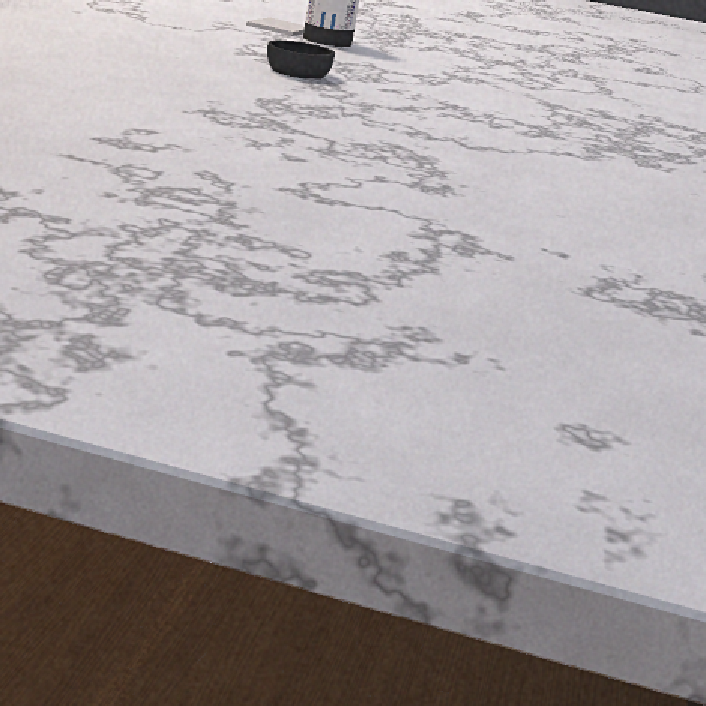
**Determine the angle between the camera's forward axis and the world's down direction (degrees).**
67

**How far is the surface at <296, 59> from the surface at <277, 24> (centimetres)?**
22.2

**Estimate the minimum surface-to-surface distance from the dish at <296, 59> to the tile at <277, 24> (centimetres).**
14.4

